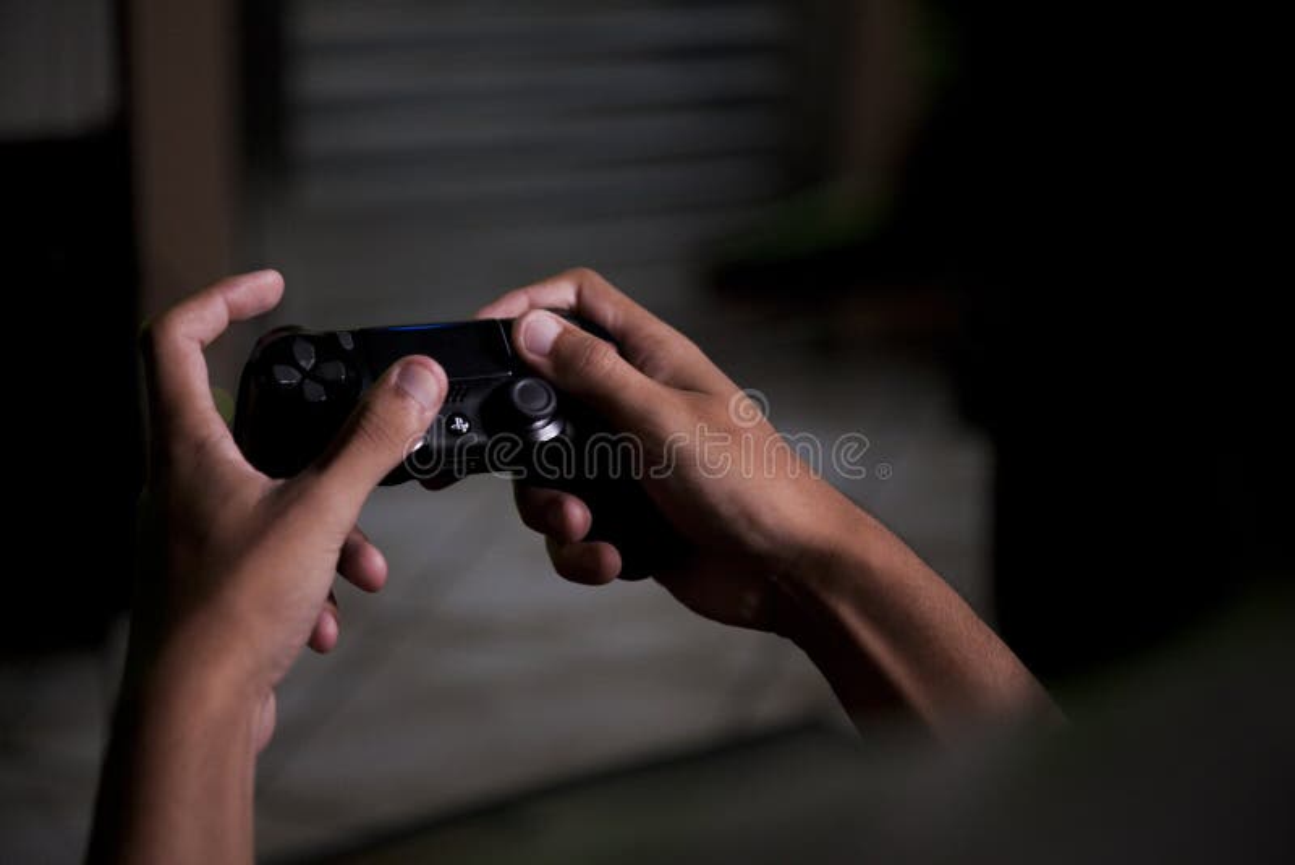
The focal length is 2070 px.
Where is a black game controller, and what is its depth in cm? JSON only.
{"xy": [462, 430], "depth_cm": 63.4}
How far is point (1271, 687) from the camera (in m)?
0.34
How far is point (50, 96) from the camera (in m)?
0.90
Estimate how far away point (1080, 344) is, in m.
0.86
